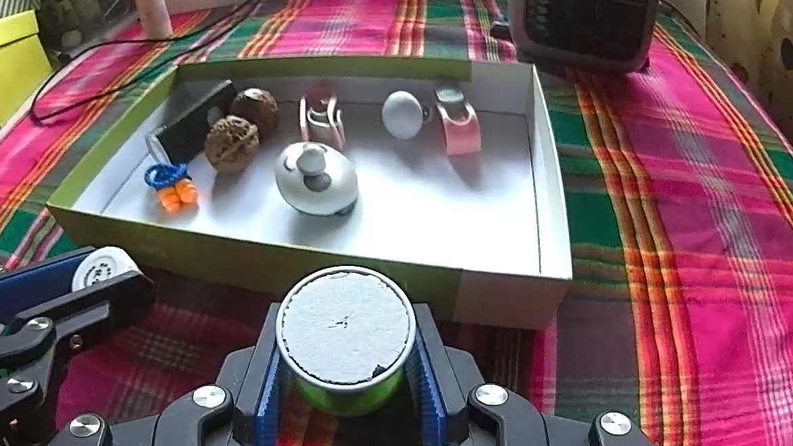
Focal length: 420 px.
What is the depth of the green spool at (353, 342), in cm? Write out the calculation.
True size ≈ 3.3 cm
Edges: (277, 342), (415, 342)
Apparent size = 415 - 277 = 138 px
Distance = focal length * true size / apparent size = 420 * 3.3 / 138 = 10.0 cm
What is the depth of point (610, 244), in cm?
16.8
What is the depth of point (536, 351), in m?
0.142
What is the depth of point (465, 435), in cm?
7.2
